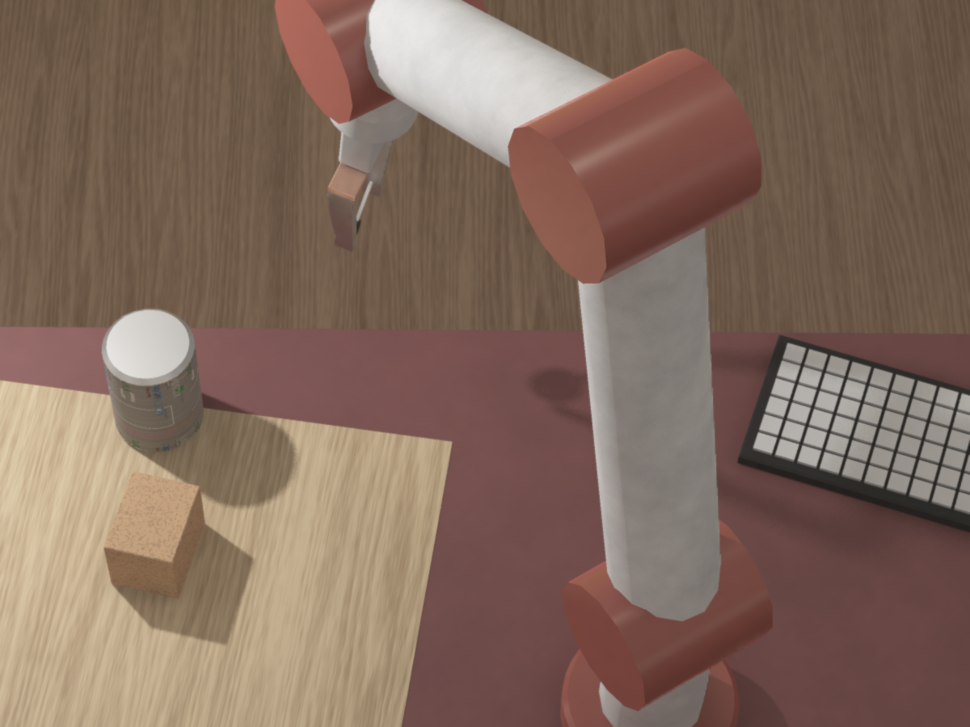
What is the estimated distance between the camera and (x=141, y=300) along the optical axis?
10.106 ft

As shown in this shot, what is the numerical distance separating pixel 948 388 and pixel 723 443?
0.198 m

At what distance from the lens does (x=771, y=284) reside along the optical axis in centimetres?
311.7

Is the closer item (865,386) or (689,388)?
(689,388)

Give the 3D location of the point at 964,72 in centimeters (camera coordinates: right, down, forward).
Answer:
(64.2, -39.0, 331.7)

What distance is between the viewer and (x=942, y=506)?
202.9 centimetres

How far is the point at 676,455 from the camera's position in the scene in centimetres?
161.1

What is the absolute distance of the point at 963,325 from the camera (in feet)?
10.140

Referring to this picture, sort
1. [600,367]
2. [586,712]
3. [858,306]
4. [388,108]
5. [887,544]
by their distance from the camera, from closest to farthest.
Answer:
[600,367]
[388,108]
[586,712]
[887,544]
[858,306]

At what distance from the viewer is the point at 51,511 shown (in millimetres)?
2021

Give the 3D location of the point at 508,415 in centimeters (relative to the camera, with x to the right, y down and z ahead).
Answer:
(2.0, 4.4, 208.4)

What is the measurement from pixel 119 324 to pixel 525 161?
2.015 ft

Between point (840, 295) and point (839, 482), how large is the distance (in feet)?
3.604

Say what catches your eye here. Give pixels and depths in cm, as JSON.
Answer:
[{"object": "box", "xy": [154, 535], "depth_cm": 194.2}]

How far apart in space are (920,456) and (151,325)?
641 millimetres

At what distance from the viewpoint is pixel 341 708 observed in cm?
193.1

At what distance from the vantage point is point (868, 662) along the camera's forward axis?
6.445 feet

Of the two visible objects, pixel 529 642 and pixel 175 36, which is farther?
pixel 175 36
